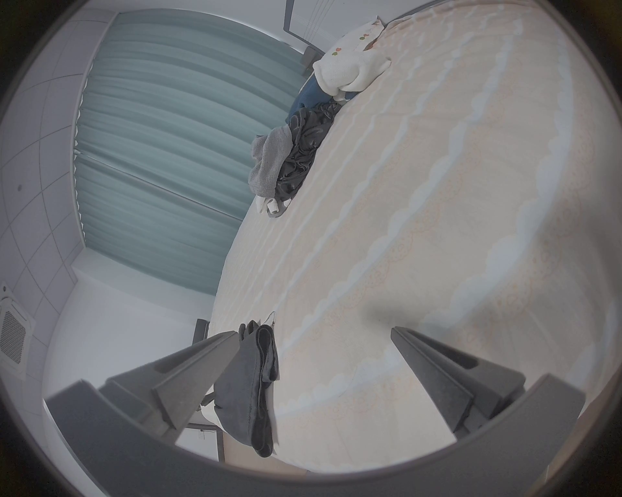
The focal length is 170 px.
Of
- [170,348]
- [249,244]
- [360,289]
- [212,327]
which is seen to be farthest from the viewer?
[170,348]

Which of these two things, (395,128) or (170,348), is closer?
(395,128)

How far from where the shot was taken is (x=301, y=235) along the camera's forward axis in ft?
0.908

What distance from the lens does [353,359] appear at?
115 mm

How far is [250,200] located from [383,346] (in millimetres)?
1823

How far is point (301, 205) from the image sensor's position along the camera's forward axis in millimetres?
327

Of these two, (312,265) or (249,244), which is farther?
(249,244)

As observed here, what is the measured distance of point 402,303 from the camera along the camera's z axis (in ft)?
0.337

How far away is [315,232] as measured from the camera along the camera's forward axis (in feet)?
0.787

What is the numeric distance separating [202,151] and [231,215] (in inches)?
29.33

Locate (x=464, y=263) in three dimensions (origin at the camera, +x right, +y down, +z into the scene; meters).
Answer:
(0.089, 0.009, 0.076)

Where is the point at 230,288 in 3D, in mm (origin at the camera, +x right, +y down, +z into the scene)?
(-385, 190, 750)

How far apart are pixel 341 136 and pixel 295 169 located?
0.131 metres

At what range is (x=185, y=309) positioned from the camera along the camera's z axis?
2137mm

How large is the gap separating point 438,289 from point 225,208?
1953 mm

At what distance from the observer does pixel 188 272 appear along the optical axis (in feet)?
7.082

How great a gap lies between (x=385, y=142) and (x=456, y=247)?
15.2cm

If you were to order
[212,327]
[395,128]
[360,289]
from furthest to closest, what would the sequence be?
[212,327], [395,128], [360,289]

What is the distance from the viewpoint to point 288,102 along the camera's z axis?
45.45 inches

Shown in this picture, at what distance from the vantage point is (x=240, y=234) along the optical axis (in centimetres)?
123.6

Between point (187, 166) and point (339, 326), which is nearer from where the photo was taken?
point (339, 326)

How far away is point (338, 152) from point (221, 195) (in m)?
1.690

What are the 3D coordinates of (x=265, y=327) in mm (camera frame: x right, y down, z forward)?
(-74, 128, 254)
